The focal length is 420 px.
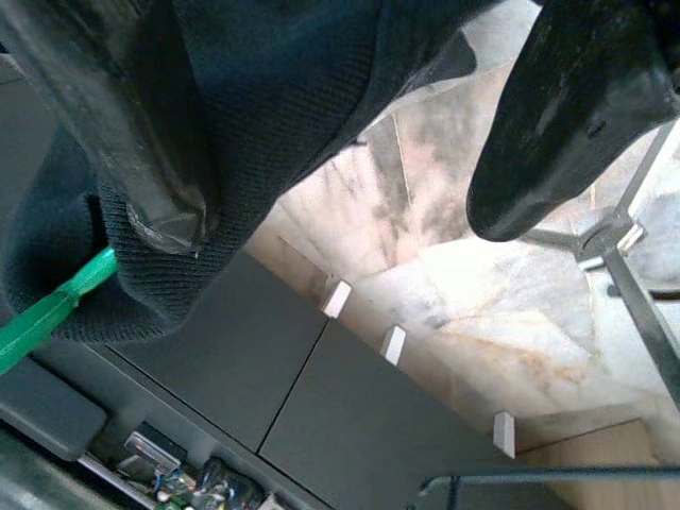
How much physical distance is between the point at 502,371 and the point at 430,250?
39.0 cm

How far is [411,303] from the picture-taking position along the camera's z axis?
3.458ft

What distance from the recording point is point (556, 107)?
66 mm

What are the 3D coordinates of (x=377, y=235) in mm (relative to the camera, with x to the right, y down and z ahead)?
(91, -63, 970)

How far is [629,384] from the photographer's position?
95.1cm

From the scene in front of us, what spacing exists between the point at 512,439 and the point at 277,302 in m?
0.71

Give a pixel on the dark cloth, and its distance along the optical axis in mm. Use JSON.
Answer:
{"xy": [299, 86], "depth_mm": 97}

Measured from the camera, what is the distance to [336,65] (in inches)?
3.95

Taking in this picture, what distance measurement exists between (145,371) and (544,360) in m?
0.87

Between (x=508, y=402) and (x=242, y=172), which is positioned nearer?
(x=242, y=172)

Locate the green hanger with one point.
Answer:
(53, 308)

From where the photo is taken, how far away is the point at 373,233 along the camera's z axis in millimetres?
973

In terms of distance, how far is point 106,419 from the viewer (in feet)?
2.18

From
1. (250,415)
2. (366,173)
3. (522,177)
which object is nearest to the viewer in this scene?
(522,177)

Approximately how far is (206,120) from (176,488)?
0.84 m

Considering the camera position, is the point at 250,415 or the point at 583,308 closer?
the point at 250,415

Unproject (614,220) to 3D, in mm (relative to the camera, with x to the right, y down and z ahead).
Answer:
(322, -49, 485)

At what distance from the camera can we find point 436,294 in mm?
1012

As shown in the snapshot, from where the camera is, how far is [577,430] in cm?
108.7
